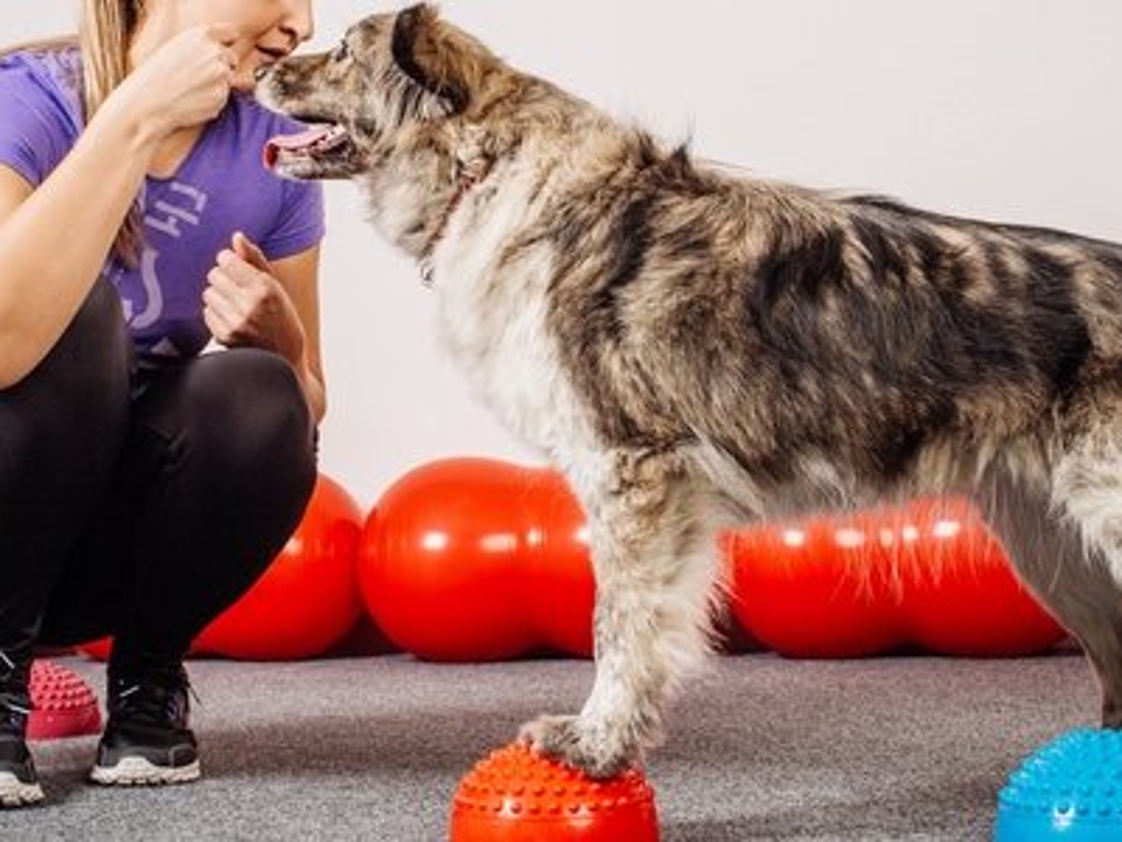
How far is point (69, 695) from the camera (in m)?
3.13
